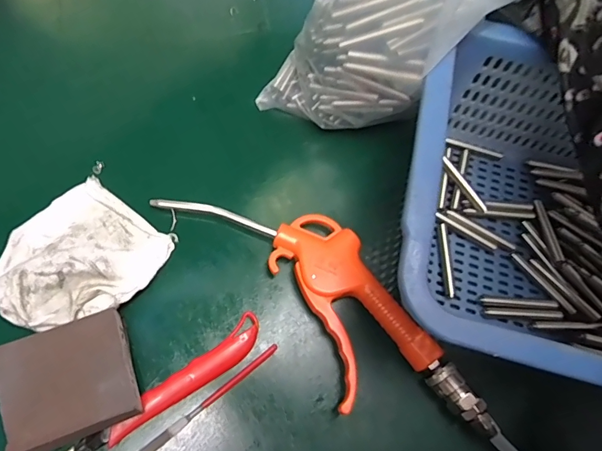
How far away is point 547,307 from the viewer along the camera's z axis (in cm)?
33.3

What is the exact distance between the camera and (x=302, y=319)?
0.310 m

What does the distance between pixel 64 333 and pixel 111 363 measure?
38mm

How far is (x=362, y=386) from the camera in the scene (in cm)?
30.2

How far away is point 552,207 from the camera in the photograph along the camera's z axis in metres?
0.367

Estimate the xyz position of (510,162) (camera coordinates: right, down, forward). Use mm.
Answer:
(178, -54, 382)

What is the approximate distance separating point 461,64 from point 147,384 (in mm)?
327

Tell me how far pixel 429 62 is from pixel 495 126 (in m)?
0.107

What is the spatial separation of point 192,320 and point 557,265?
28.2 cm

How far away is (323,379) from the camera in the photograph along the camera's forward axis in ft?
0.971

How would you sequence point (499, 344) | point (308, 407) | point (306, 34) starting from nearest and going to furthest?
point (499, 344) → point (308, 407) → point (306, 34)

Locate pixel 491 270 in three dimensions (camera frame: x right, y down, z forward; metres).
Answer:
(0.147, 0.036, 0.345)

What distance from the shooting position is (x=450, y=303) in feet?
1.073

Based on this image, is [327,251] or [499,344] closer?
[499,344]

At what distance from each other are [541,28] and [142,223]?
1.021 ft

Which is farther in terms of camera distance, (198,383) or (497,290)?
(497,290)

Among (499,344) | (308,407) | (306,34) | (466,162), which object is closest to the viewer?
(499,344)

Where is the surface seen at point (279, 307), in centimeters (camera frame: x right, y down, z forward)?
(-1.7, 6.2, 31.0)

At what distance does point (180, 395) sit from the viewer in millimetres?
265

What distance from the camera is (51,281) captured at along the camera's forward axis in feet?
0.869

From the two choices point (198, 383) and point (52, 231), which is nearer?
point (198, 383)

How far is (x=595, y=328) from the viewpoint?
33.0 centimetres

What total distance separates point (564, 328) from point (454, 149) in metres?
0.162
